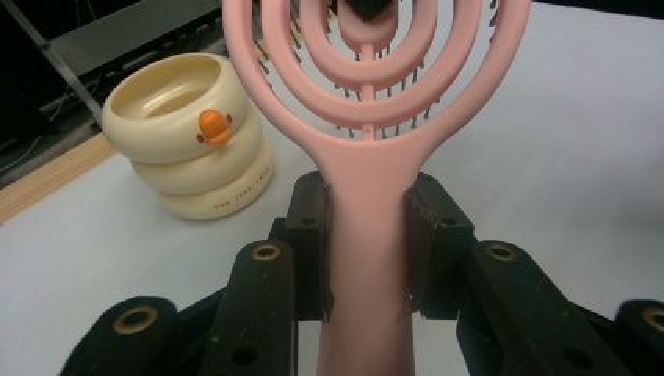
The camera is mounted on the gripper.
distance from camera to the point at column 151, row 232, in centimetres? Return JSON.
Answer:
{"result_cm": 27.9}
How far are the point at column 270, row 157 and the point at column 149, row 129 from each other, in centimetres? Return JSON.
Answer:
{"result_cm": 9.8}
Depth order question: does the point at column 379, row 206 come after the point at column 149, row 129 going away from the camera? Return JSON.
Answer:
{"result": false}
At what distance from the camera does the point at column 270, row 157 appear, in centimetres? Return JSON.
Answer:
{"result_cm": 28.5}
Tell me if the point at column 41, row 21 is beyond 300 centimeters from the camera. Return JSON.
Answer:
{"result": false}
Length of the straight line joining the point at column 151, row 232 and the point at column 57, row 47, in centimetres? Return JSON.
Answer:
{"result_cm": 149.4}
